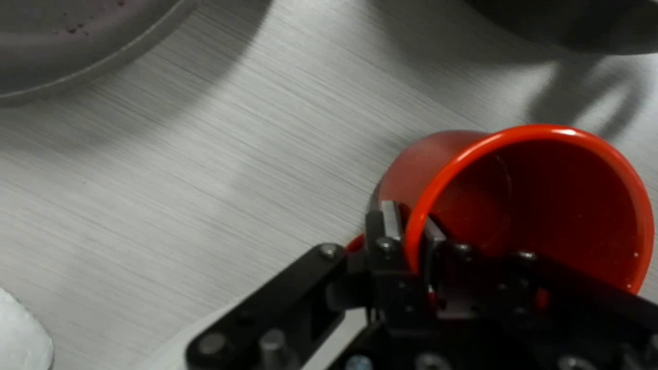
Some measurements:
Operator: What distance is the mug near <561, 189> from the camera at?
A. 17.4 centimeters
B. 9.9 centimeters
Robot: A
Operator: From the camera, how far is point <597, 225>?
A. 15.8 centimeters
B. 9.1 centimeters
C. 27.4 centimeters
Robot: A
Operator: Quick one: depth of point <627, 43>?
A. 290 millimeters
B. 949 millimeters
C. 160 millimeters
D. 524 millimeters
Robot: C
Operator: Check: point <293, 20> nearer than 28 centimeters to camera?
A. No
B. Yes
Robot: B
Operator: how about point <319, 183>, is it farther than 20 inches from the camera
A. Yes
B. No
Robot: B
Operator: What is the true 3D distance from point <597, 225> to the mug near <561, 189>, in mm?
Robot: 22 millimeters
